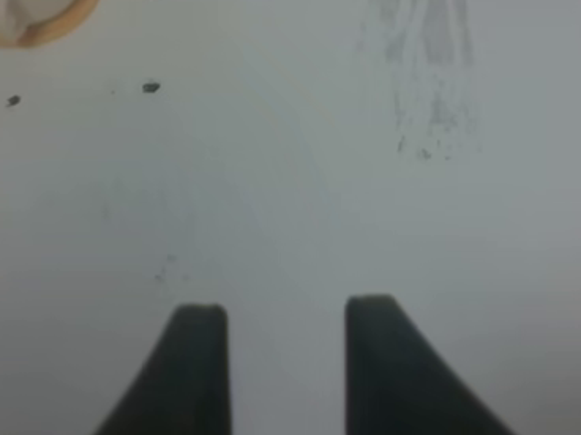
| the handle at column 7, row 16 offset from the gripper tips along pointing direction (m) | 0.377 |
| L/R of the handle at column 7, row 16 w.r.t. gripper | left |
